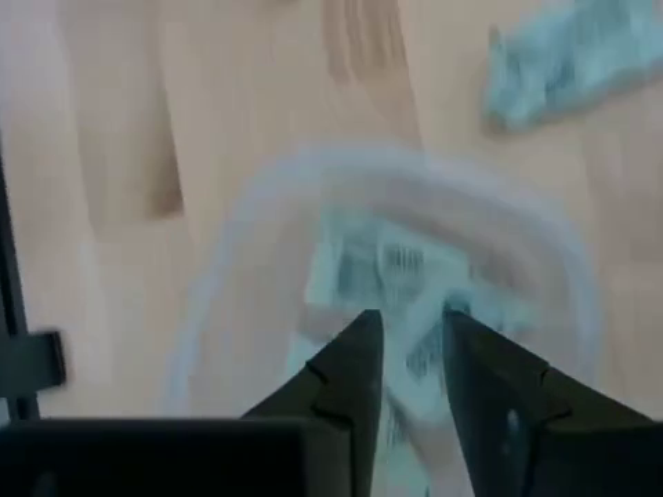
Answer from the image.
Tell me how far into the scene the sachet at (415, 372) sits, measured from the camera. The depth is 0.145 metres.
Which of the surface at (497, 376) and the surface at (437, 326) is at the greater distance from the camera? The surface at (437, 326) is deeper.
Which is farther from the spot the photo was taken from, the surface at (584, 372) or the surface at (261, 112)? The surface at (261, 112) sits farther back.
Along the viewing direction, how far away is the surface at (420, 355)? 0.144 metres, roughly.
Depth reading at the surface at (554, 334)? The camera is 0.132 metres from the surface at (554, 334).
Guess how far the surface at (423, 134) is from the lens. The camera is 0.146 metres from the surface at (423, 134).
